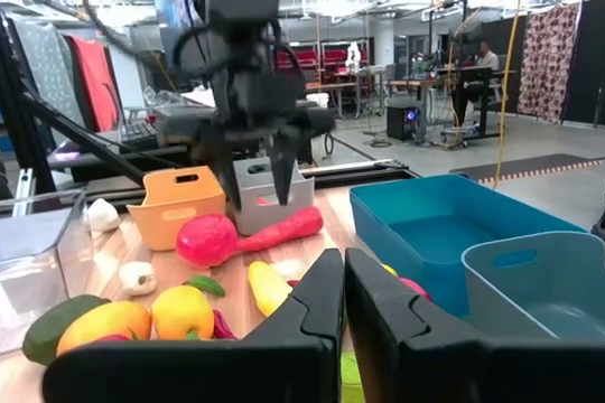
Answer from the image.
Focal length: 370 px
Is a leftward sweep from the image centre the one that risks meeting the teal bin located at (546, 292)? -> No
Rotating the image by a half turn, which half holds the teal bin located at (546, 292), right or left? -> Left
